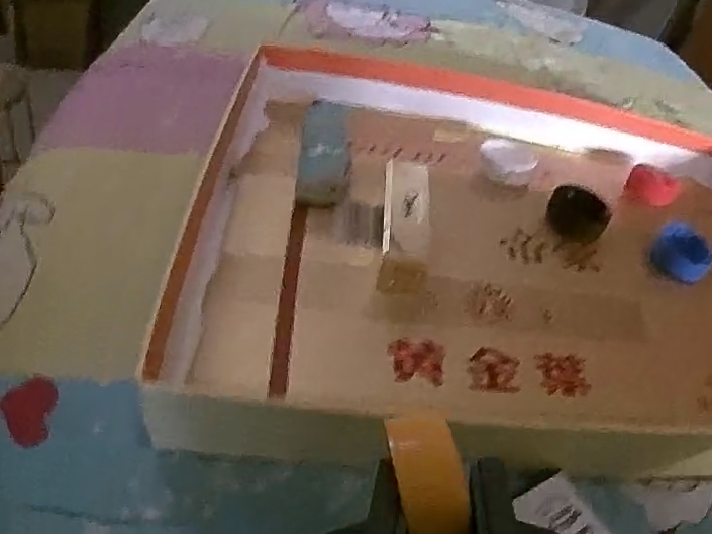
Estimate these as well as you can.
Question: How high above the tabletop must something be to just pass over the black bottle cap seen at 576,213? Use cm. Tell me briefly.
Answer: The top of the black bottle cap seen at 576,213 is 1.9 cm above the tabletop.

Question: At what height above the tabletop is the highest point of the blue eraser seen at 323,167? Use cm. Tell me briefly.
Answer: The top of the blue eraser seen at 323,167 is 1.8 cm above the tabletop.

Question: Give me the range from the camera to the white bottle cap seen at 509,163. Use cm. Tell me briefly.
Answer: The range from the camera to the white bottle cap seen at 509,163 is 30.6 cm.

